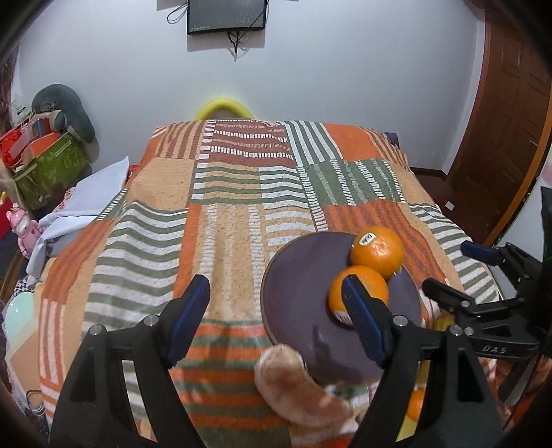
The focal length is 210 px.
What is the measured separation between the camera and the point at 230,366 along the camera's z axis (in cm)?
15.8

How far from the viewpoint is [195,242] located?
25.7cm

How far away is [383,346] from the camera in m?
0.06

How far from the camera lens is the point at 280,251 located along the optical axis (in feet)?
0.80

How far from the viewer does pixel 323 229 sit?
314 mm

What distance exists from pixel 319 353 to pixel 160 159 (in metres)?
0.40

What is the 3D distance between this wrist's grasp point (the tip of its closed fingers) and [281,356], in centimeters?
7.7

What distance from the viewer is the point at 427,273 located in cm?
24.7

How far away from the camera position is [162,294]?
20.3 cm

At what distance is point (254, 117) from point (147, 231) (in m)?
1.09

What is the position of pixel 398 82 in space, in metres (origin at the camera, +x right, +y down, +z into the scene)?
(0.838, -0.968, 1.045)

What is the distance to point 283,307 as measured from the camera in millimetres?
202

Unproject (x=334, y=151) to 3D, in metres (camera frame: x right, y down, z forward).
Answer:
(0.126, -0.156, 0.438)

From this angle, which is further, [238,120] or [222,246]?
[238,120]

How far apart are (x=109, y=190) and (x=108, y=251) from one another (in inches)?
16.72

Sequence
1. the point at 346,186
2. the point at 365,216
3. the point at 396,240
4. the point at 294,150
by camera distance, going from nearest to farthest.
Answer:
the point at 396,240 < the point at 365,216 < the point at 346,186 < the point at 294,150

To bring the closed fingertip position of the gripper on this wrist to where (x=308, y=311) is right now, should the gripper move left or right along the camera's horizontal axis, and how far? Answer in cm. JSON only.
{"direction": "right", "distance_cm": 3.3}

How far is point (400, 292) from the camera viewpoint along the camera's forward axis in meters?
0.22

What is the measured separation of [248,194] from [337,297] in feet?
0.74

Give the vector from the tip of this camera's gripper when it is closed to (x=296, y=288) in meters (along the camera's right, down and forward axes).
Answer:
(0.022, 0.037, 0.092)

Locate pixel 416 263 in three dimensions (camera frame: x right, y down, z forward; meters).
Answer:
(0.209, 0.061, 0.263)

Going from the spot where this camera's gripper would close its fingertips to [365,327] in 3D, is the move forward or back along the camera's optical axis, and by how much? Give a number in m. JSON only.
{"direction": "back", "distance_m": 0.053}

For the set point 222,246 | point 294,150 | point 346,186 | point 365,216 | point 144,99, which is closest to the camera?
point 222,246

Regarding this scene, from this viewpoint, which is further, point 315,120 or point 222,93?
point 315,120

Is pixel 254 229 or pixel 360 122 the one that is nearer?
pixel 254 229

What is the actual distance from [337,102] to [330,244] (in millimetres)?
1216

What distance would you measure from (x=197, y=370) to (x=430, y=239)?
0.39 meters
